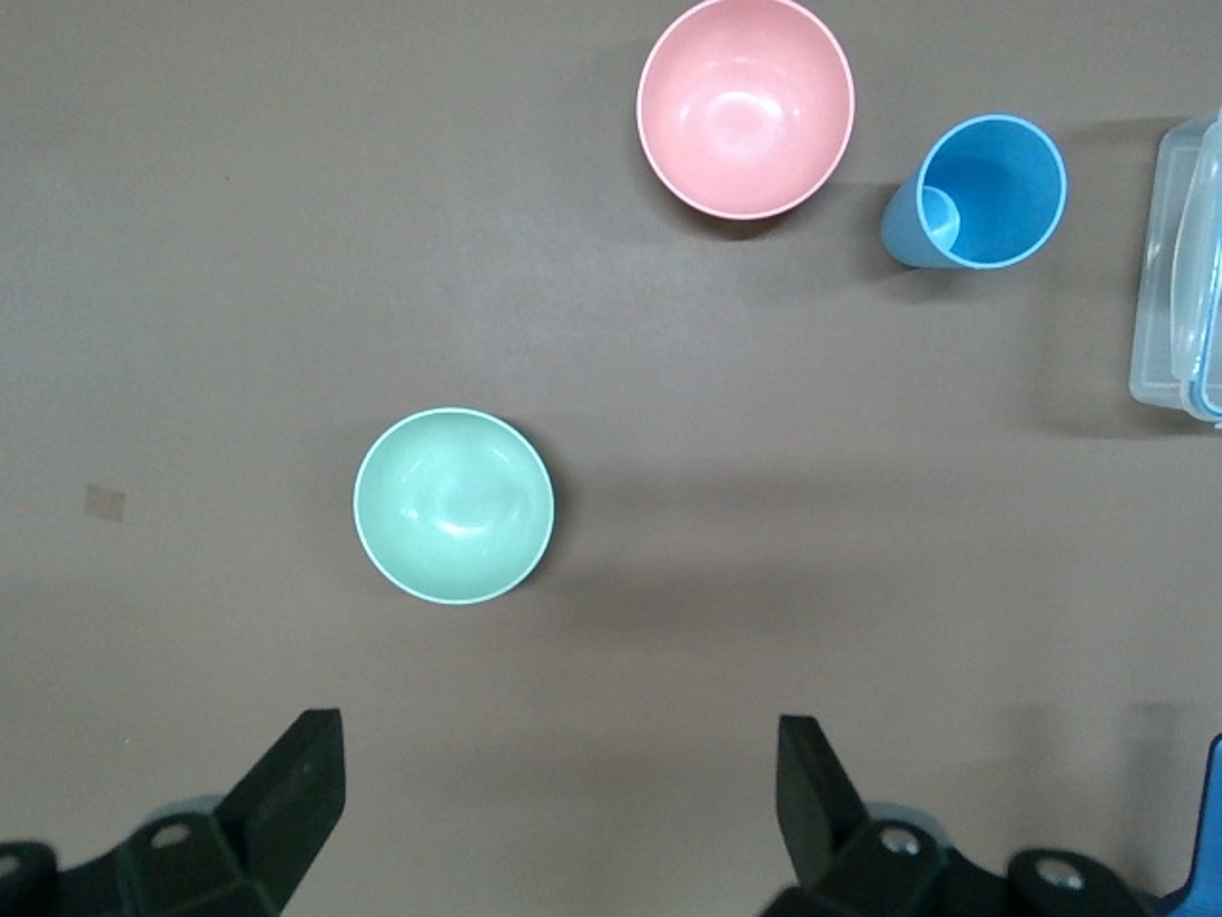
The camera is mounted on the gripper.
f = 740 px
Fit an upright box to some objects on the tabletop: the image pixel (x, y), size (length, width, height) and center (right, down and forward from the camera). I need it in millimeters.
- blue plastic cup: [988, 193]; [83, 82, 100]; [217, -157, 462] mm
- mint green bowl: [453, 505]; [133, 130, 41]; [-109, 32, 530] mm

